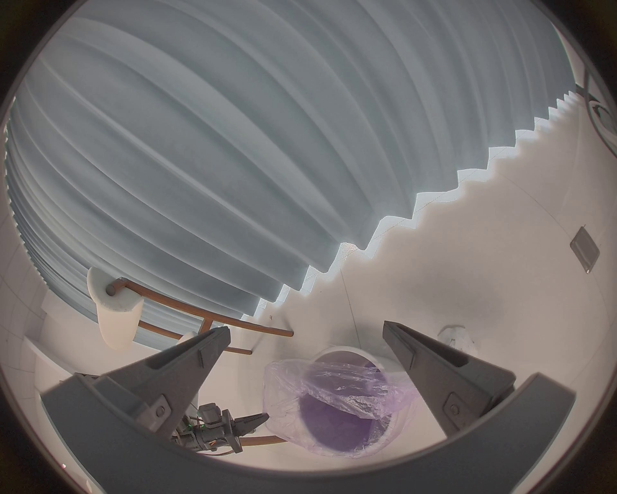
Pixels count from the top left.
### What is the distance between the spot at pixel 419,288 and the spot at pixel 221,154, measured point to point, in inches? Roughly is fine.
28in.

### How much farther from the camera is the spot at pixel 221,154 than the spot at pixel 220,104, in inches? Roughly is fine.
4in.

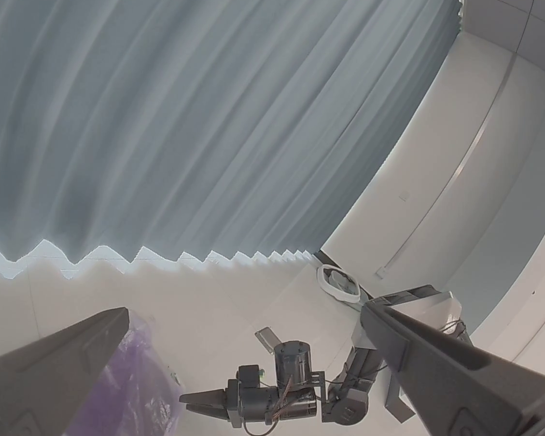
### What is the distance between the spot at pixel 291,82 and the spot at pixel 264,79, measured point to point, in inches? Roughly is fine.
5in.

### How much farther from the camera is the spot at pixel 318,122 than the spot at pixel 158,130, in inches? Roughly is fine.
19in.

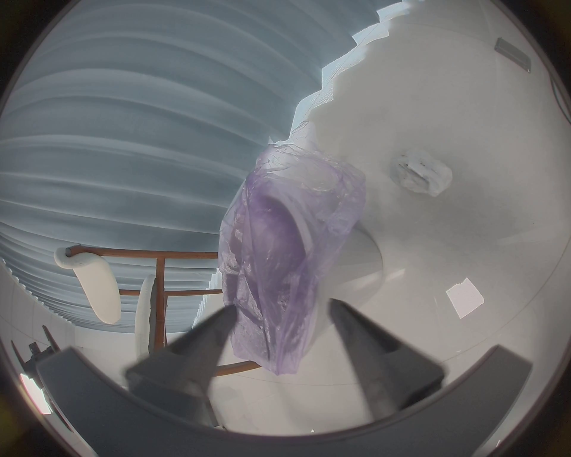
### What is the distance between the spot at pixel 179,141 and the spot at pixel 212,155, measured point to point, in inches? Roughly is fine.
5in.

